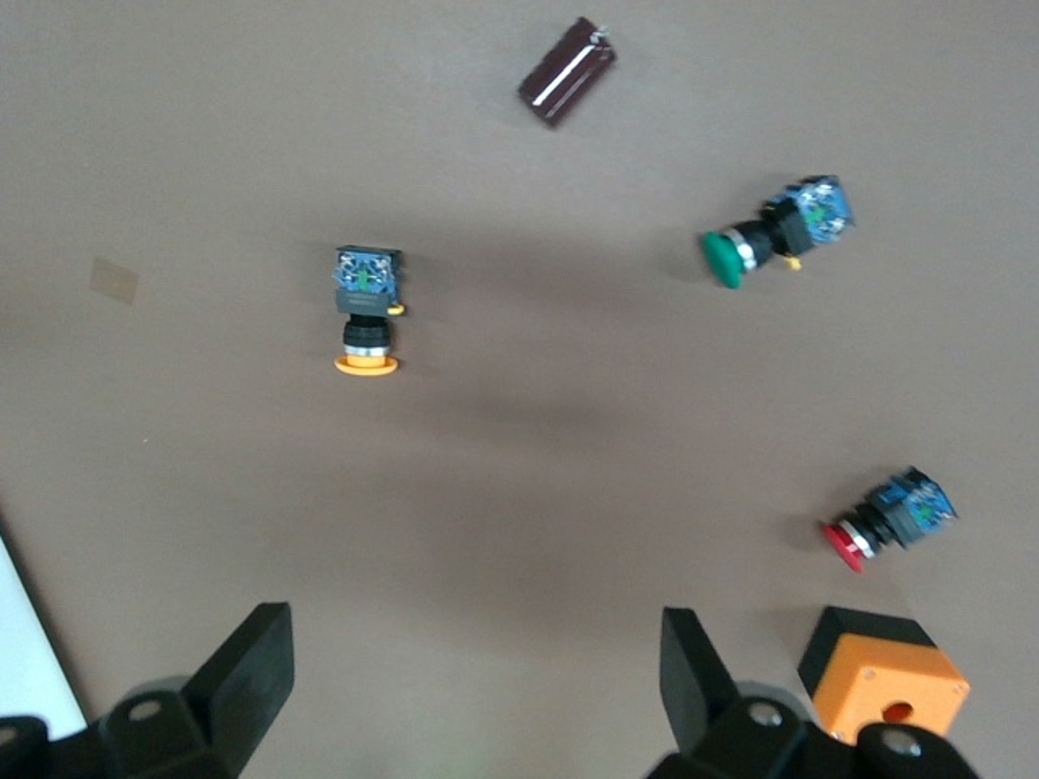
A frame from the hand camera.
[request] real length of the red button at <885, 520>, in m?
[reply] ~0.080 m.
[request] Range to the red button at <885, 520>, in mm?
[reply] ~430 mm.
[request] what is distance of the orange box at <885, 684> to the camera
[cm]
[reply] ~42.8 cm.
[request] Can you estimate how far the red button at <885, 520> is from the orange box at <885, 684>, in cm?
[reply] ~11.3 cm.
